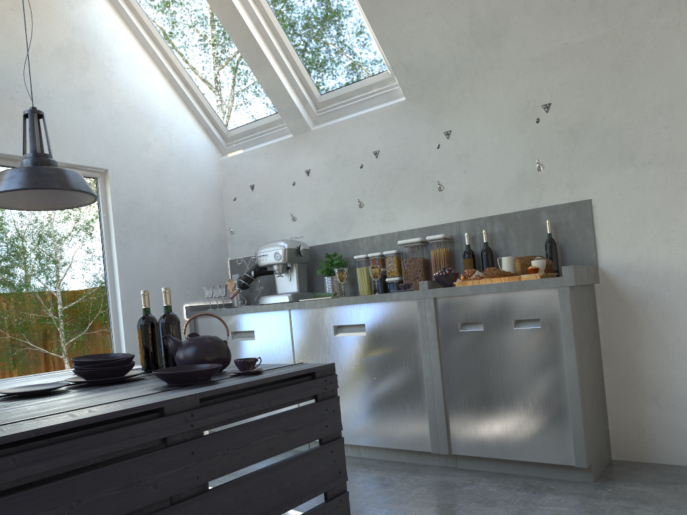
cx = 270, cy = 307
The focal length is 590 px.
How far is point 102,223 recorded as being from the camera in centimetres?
426

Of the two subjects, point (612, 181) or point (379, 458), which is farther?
point (379, 458)

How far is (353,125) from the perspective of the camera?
4.27 meters

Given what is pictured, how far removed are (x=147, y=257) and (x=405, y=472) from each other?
2.41 meters

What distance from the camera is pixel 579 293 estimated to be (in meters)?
3.03

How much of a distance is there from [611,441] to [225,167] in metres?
3.52

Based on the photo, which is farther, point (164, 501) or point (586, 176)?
point (586, 176)

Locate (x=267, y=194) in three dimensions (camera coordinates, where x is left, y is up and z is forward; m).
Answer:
(0.02, 0.93, 4.83)

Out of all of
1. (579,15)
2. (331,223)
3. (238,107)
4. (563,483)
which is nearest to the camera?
(563,483)

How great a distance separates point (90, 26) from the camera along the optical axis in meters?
4.23

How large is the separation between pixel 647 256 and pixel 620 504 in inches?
53.2

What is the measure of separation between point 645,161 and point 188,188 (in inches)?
125

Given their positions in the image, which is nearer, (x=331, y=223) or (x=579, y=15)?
(x=579, y=15)

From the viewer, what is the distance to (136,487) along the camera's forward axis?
4.79ft

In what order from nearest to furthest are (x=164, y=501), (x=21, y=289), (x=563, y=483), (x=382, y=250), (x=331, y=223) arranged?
(x=164, y=501), (x=563, y=483), (x=21, y=289), (x=382, y=250), (x=331, y=223)

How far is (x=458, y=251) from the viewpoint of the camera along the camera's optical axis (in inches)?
150

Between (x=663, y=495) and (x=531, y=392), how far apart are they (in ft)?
2.33

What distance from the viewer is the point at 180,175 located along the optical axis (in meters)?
4.78

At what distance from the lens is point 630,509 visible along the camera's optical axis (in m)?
2.57

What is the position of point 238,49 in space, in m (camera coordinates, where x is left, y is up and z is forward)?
(0.21, 1.84, 4.19)

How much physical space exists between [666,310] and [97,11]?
13.6 ft

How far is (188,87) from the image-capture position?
482 cm

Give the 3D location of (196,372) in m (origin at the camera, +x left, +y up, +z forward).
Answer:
(0.23, -0.20, 1.82)
